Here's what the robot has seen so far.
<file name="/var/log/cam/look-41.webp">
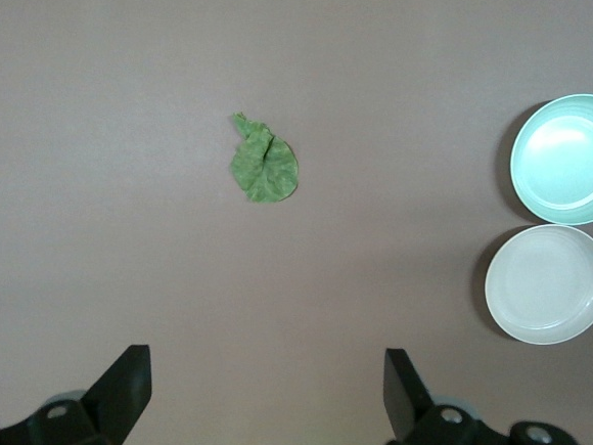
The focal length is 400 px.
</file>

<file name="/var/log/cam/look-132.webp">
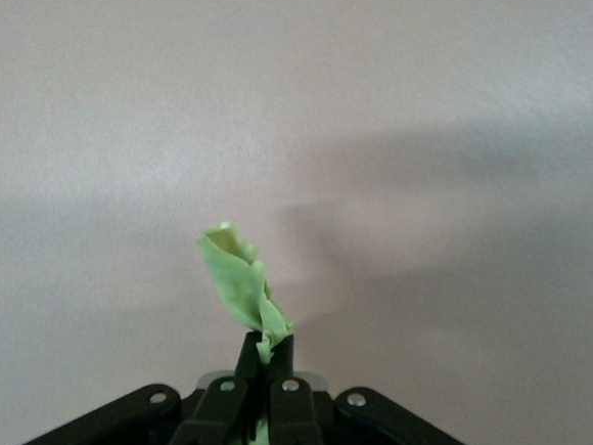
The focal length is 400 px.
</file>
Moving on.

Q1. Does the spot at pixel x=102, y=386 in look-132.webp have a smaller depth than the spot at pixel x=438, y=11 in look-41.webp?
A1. Yes.

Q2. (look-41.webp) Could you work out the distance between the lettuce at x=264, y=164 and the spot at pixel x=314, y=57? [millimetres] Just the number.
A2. 181

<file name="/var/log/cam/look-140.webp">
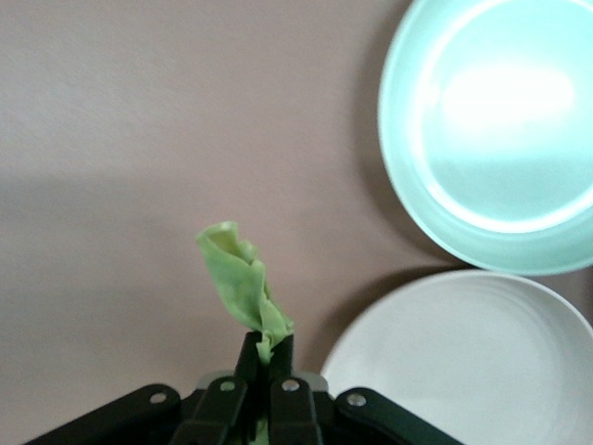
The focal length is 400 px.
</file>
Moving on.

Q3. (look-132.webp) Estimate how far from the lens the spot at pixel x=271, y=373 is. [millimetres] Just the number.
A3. 130

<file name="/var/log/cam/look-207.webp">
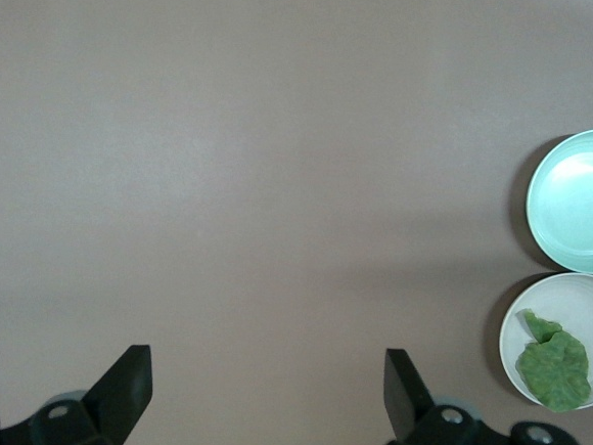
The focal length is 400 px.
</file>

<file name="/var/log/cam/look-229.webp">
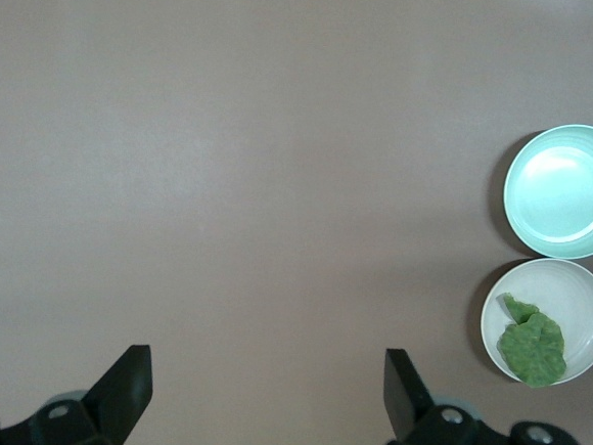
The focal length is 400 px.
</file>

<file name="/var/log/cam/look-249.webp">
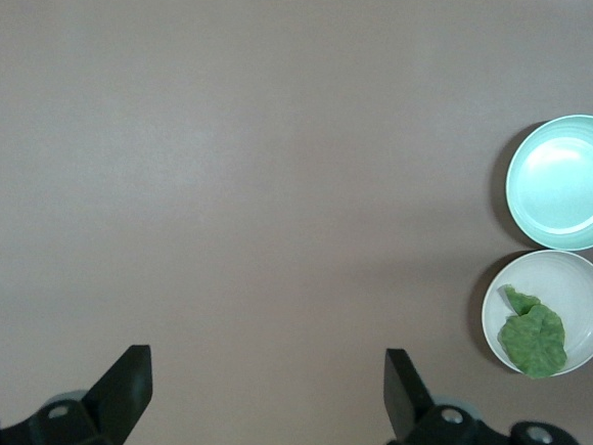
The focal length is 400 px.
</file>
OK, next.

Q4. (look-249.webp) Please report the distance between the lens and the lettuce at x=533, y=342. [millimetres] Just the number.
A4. 611

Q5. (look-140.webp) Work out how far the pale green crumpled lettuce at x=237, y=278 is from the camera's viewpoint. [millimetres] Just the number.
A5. 150

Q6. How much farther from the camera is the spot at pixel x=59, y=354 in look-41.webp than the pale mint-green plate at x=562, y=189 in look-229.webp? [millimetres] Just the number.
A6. 89

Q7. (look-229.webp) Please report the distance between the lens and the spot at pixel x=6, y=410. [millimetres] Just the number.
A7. 634

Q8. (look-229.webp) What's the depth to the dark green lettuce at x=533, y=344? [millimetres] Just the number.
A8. 610

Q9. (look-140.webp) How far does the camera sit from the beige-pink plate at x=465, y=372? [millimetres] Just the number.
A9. 279

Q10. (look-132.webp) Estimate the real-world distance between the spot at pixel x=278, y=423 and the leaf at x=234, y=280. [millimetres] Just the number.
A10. 64

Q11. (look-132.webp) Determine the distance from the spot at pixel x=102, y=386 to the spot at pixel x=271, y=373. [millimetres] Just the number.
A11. 165

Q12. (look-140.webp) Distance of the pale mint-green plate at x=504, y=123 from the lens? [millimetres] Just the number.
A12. 243

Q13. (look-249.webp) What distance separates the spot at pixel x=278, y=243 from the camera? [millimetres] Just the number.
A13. 609

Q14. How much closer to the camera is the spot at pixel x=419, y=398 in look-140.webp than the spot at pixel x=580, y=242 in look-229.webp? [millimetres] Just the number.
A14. 315

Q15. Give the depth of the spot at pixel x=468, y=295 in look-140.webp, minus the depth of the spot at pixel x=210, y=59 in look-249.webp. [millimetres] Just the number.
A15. -315

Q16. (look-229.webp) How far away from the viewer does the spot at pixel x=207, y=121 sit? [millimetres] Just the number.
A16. 592

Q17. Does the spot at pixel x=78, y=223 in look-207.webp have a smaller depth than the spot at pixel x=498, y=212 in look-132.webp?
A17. No.

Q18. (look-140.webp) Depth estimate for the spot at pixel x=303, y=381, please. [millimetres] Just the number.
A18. 121

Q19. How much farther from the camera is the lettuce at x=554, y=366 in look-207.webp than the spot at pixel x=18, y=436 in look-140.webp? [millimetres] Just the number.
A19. 283

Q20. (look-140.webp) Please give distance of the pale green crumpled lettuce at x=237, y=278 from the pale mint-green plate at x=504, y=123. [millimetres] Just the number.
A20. 195

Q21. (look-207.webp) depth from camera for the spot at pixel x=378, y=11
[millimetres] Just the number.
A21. 535

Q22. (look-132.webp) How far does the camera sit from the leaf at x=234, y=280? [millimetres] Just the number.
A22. 149

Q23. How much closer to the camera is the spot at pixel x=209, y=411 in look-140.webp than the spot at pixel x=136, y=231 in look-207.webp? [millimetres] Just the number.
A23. 460

